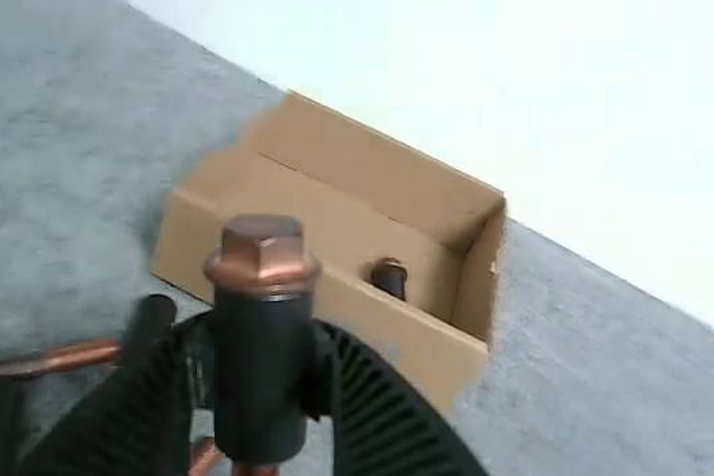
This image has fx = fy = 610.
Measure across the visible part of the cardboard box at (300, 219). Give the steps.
Real size ≈ 15.1 cm
Endpoints: (195, 171), (493, 309)
Size in pixels = sqrt((493 - 195)^2 + (309 - 171)^2) = 328 px
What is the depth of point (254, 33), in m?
0.493
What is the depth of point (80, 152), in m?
0.345
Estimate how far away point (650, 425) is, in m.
0.323
